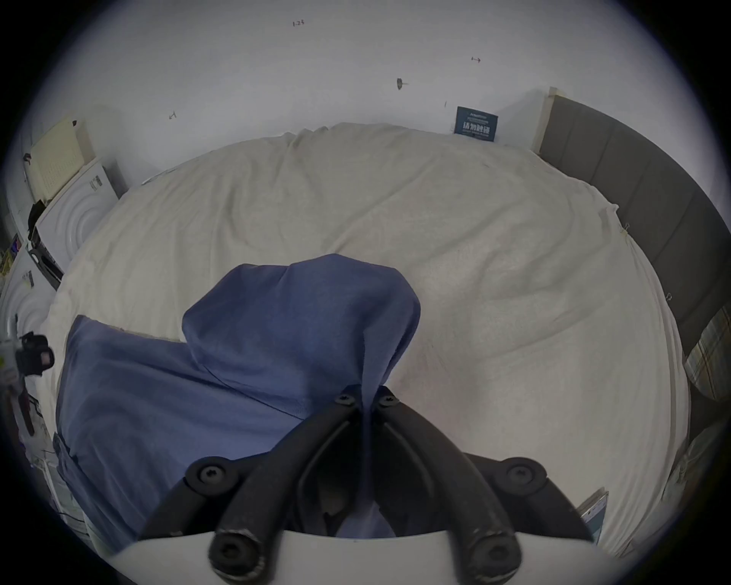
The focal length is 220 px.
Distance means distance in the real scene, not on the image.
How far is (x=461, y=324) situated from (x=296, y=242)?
183mm

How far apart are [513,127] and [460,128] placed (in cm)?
24.5

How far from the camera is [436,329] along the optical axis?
16.3cm

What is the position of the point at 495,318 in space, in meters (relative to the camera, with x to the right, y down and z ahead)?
(0.114, 0.023, 0.168)

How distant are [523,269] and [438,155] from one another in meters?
0.345

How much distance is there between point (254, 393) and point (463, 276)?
0.209 metres

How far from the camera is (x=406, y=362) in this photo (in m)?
0.148

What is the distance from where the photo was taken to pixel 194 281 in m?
0.200

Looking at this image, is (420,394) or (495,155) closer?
(420,394)

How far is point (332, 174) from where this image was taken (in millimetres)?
328

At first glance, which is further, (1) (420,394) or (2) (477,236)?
(2) (477,236)

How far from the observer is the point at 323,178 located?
0.318 metres

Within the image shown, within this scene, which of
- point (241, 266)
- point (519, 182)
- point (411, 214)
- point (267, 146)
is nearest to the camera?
point (241, 266)

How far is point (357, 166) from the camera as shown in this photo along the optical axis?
1.136 feet

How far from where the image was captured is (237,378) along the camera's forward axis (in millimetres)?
143

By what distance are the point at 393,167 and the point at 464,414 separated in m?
0.379

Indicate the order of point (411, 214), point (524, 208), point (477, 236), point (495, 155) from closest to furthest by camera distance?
point (477, 236)
point (411, 214)
point (524, 208)
point (495, 155)

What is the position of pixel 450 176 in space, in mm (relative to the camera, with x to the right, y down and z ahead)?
(149, -204, 326)

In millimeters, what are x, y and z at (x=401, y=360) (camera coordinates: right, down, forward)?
(25, 49, 148)

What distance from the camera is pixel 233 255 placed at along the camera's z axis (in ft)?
0.716

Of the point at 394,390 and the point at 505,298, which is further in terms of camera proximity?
the point at 505,298

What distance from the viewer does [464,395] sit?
5.33 inches

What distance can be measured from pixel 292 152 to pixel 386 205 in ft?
1.085
